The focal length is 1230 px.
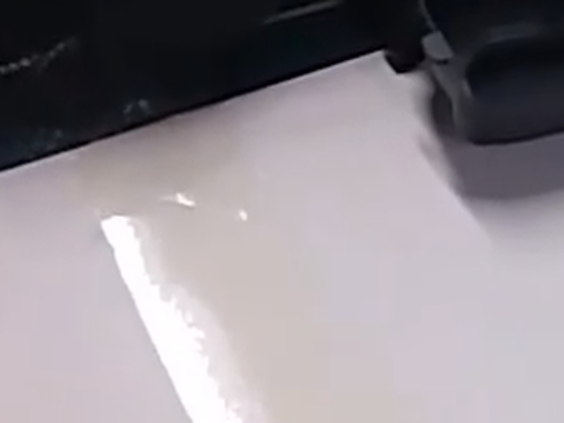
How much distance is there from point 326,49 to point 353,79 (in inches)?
0.46

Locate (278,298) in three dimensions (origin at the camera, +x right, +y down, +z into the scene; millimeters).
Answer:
(-1, 22, 309)

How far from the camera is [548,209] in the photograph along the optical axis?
0.319 meters

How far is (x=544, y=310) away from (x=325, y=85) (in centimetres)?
9.2

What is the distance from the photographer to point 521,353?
0.298m

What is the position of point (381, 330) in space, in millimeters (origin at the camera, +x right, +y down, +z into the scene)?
(24, 29, 305)

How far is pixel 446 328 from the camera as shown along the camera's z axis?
0.304 metres

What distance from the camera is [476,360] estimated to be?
0.299 metres

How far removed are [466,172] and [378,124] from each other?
0.028 m

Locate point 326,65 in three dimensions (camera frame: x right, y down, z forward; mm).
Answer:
(13, -42, 358)

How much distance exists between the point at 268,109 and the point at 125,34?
0.045 metres

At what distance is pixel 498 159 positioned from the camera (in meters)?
0.323

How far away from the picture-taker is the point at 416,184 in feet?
1.049

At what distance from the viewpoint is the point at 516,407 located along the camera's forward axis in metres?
0.293

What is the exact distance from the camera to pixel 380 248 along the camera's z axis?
1.020 ft

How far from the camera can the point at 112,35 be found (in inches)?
13.48

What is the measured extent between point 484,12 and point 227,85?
0.250 feet
